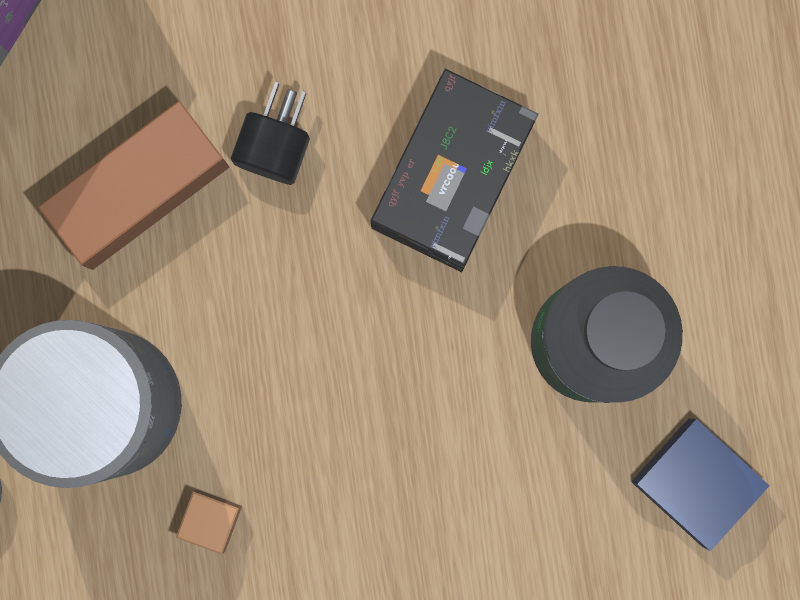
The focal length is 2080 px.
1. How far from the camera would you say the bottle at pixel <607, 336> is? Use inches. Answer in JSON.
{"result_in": 31}
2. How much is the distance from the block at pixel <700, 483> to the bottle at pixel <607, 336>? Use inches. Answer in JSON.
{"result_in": 6}
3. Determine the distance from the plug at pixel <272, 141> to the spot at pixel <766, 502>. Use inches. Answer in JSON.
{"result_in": 11}
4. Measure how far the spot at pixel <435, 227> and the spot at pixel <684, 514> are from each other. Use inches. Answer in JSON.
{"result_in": 7}
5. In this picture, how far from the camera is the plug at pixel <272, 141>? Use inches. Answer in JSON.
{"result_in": 36}
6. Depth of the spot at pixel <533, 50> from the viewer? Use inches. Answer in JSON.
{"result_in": 37}
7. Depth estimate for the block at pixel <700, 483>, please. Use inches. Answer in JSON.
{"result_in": 36}
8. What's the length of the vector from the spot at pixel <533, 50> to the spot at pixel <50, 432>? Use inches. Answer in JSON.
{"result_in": 11}
